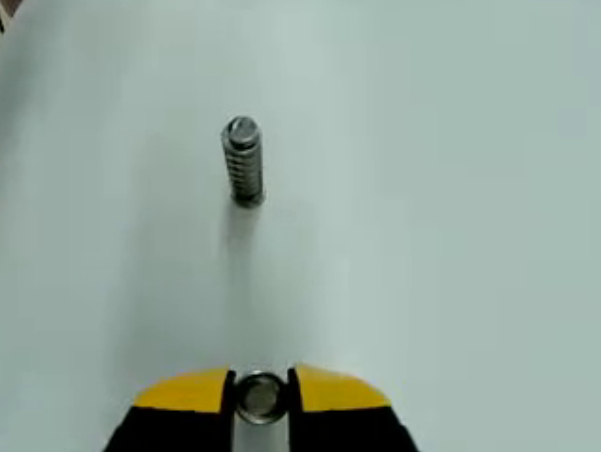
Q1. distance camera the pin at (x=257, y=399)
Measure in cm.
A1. 11.4 centimeters

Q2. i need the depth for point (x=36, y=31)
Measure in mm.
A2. 233 millimeters

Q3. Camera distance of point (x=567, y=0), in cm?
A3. 30.2 centimeters

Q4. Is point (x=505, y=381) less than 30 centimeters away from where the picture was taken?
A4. yes

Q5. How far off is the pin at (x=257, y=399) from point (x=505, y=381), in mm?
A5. 134 millimeters

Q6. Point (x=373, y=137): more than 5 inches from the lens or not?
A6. yes

